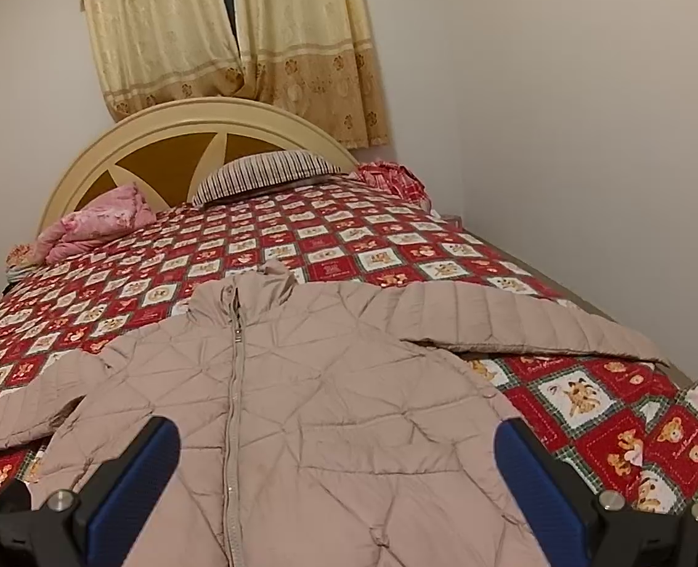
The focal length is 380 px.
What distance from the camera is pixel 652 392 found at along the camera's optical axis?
308 millimetres

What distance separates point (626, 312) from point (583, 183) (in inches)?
20.83

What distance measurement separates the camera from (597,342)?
399 mm

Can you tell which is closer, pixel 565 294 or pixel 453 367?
pixel 453 367

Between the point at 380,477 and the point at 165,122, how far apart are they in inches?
75.52

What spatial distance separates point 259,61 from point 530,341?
6.053ft

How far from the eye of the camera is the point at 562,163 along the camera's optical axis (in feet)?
4.435

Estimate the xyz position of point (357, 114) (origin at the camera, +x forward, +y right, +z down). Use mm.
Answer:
(1852, 51, -892)

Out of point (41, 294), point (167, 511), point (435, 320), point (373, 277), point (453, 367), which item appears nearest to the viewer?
point (167, 511)

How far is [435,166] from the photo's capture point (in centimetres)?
212.6

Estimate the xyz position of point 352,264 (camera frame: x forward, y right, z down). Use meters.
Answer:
(0.738, 0.007, -0.037)

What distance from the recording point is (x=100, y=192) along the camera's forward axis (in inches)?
64.71

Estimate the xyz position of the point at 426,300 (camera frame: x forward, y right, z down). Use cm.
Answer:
(51.1, 10.6, 2.2)

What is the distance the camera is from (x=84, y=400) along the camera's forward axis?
1.240ft

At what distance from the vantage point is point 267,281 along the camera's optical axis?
61.6cm

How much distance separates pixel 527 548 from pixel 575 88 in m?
1.523

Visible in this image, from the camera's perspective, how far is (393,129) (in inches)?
78.26

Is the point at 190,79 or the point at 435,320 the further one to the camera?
the point at 190,79

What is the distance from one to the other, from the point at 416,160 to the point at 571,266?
1.059 meters

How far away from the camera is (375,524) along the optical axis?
0.219 metres

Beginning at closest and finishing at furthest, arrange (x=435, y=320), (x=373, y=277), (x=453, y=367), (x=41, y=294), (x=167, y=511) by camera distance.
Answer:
(x=167, y=511)
(x=453, y=367)
(x=435, y=320)
(x=373, y=277)
(x=41, y=294)

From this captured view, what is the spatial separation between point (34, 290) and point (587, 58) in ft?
7.036

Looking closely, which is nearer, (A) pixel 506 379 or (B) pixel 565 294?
(A) pixel 506 379
